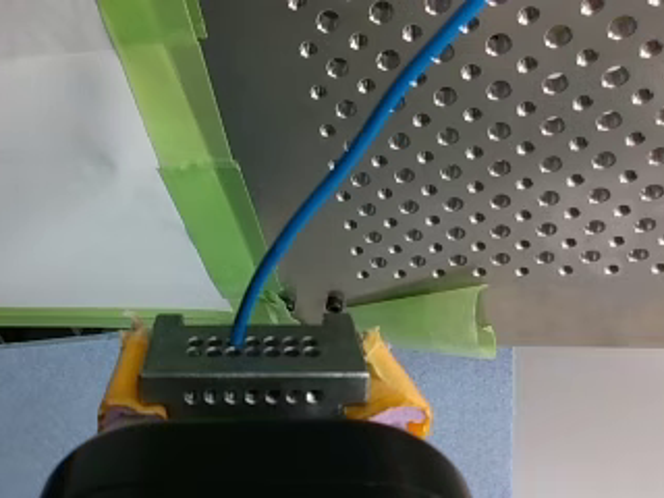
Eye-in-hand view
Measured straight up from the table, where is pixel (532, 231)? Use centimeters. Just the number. 0.0
